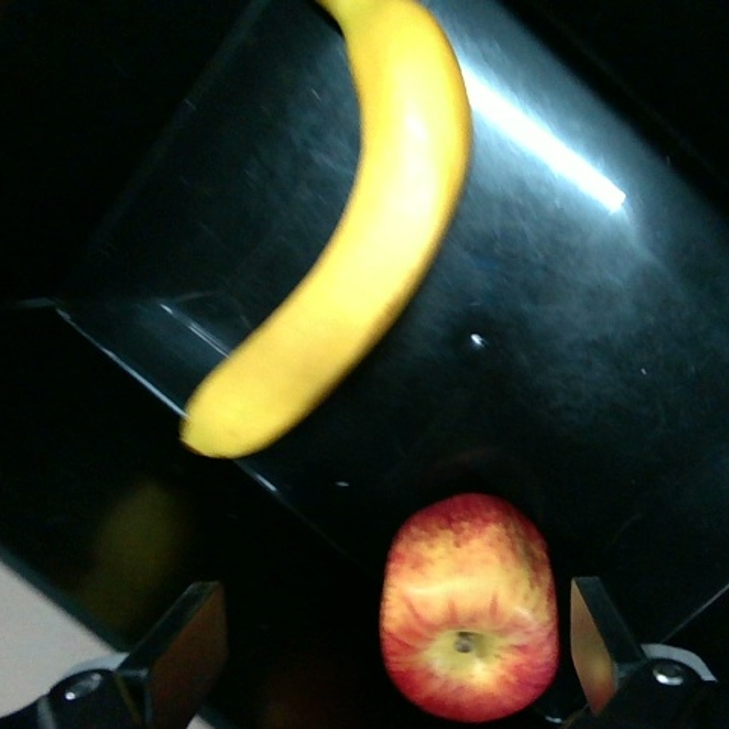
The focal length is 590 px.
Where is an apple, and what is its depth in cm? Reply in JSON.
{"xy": [468, 626], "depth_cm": 19.7}
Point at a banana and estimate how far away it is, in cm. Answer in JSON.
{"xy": [353, 257], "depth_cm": 19.8}
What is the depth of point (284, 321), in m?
0.207
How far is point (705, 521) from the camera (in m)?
0.248
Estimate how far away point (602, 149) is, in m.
0.219
